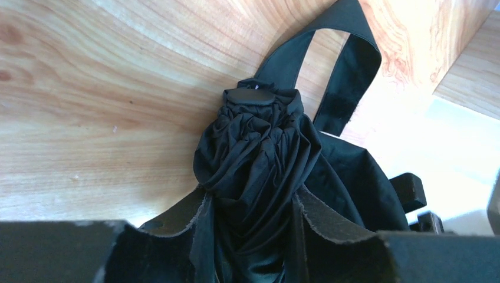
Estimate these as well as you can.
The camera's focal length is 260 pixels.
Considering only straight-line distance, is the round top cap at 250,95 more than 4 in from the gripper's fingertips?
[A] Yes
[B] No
[B] No
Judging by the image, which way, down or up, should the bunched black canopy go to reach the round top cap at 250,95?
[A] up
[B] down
[A] up
